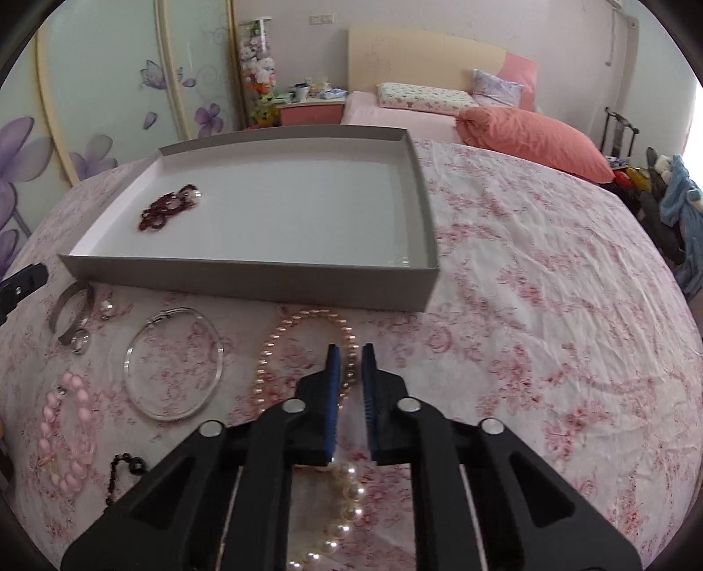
the point at [401, 143] compared to the point at [152, 214], nearer:
the point at [152, 214]
the point at [368, 477] depth value:
9.5 cm
viewer distance to the point at [343, 388]:
12.1 cm
farther of the point at [501, 372] and the point at [544, 102]:
the point at [544, 102]
measured distance the point at [401, 143] to the point at [501, 372]:
24.0 cm
